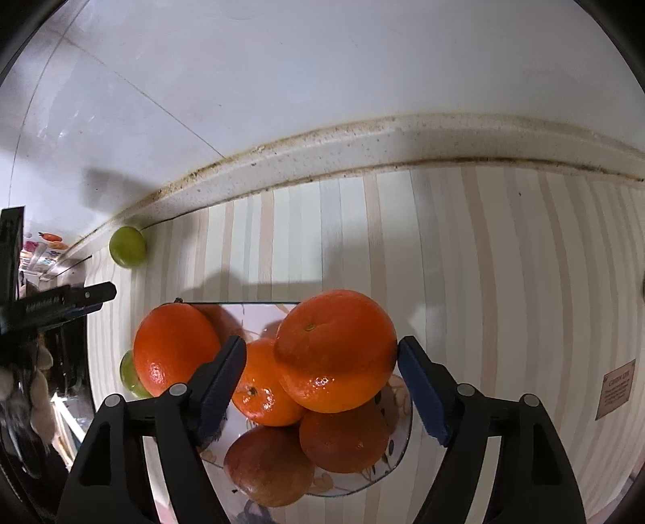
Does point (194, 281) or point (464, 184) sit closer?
point (464, 184)

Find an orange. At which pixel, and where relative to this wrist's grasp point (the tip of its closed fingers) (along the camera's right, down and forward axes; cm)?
(337, 351), offset (0.6, -0.4, -2.9)

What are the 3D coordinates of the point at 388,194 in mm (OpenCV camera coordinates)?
(55, -65, 189)

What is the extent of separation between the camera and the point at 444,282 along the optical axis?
16.6cm

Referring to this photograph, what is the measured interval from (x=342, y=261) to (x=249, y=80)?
14.7 centimetres

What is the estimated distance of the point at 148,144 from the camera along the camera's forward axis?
0.490 feet

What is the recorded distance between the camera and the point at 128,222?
258 mm

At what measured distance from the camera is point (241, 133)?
16.3 centimetres

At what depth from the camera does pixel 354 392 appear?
10.0 cm

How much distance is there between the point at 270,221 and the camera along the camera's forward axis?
0.219 meters

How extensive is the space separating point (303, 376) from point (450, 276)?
5.03 inches

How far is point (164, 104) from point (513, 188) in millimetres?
277

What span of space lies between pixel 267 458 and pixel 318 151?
0.720 ft

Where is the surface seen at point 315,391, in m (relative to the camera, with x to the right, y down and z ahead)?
(-0.002, 0.052, 0.100)

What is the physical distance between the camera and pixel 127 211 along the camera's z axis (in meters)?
0.245

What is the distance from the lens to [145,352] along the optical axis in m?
0.142

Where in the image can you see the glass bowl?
[397, 448]

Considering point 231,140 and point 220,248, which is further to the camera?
point 220,248

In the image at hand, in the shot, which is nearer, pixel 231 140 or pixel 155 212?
pixel 231 140
